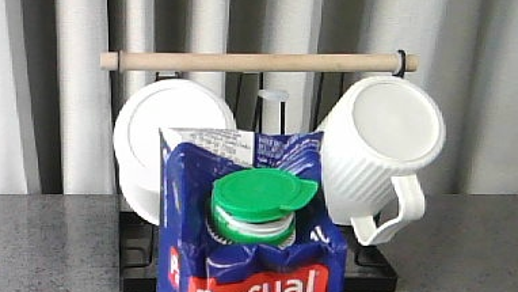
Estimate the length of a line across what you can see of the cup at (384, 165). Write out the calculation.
Physical span ≈ 11.7 cm
Opposite edges: (378, 76), (389, 238)
Span in pixels = √((389 - 378)² + (238 - 76)²) = 162 px
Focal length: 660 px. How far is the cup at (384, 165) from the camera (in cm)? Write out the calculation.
Distance from the camera = focal length × physical span / span in pixels = 660 × 11.7 / 162 = 47.7 cm
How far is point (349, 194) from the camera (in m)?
0.486
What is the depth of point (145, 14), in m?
0.616
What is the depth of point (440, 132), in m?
0.461
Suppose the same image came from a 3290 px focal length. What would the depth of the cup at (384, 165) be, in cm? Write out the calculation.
Distance from the camera = focal length × physical span / span in pixels = 3290 × 11.7 / 162 = 237.6 cm
